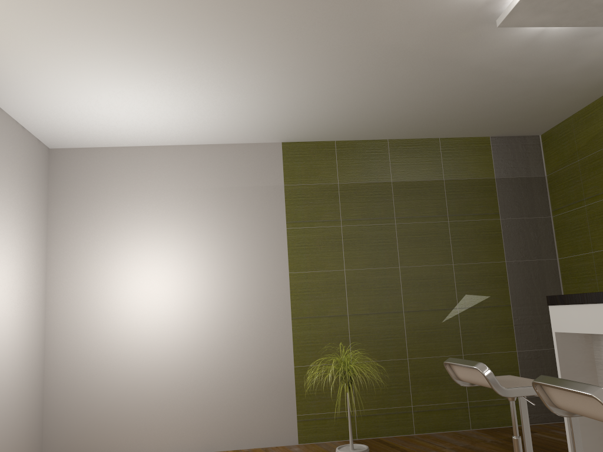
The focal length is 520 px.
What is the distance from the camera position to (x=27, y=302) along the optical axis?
418cm

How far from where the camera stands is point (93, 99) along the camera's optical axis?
383 cm

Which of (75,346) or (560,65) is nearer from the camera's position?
(560,65)

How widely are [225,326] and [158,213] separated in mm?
1198

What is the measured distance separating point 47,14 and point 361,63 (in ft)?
6.25

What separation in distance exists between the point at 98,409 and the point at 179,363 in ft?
2.52

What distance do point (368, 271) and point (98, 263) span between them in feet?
8.01

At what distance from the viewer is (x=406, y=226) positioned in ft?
16.3

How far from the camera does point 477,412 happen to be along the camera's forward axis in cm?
473

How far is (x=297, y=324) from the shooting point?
472 cm

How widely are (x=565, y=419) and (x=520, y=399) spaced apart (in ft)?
1.01

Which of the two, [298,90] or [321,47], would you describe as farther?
[298,90]

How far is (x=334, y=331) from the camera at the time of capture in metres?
4.74

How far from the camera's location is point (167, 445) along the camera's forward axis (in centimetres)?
445

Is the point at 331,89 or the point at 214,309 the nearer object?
the point at 331,89

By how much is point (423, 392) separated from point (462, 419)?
426mm

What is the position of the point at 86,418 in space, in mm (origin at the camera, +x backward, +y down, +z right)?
(-4428, 1630, -1825)

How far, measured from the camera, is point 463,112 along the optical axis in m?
4.52

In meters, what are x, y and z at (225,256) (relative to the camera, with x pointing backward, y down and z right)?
(-4.77, 0.28, -0.70)

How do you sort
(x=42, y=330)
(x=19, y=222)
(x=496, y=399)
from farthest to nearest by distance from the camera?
(x=496, y=399) → (x=42, y=330) → (x=19, y=222)

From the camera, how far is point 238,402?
4.56 m

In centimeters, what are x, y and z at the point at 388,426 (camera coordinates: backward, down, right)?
(-464, 179, 78)

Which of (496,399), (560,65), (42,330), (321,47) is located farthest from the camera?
(496,399)
